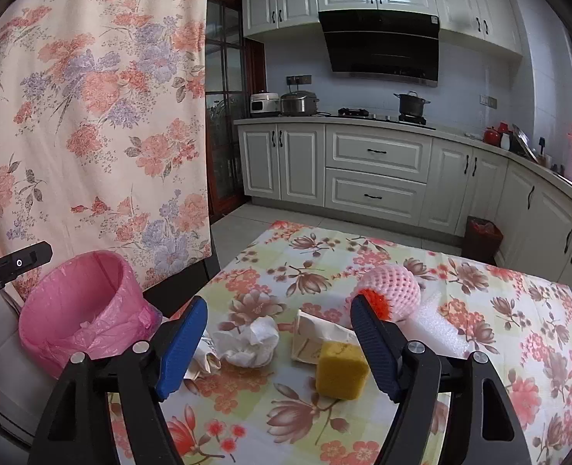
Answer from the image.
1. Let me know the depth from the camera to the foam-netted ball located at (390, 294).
0.220 metres
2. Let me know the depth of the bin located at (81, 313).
0.331 metres
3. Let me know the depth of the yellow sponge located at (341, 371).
0.186 metres
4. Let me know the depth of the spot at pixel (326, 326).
0.230 metres
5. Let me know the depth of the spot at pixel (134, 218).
0.507 metres
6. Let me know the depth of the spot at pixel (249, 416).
0.189 metres
